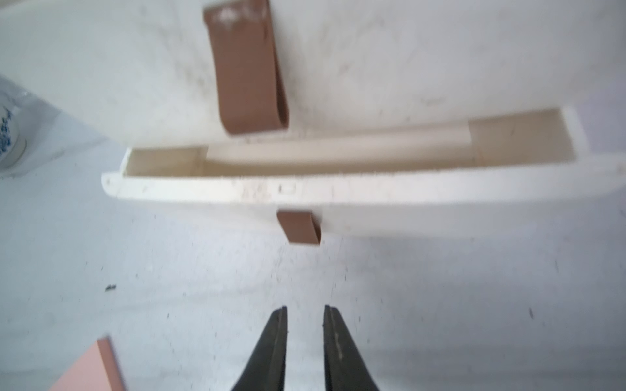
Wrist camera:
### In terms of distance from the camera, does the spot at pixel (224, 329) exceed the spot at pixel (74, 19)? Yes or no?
Yes

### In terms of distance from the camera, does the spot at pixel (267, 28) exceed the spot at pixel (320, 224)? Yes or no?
No

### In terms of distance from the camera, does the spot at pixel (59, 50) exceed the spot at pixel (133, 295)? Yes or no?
No

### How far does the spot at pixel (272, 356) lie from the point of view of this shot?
Around 0.066 m

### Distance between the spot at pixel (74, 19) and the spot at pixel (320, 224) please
Around 0.133 m

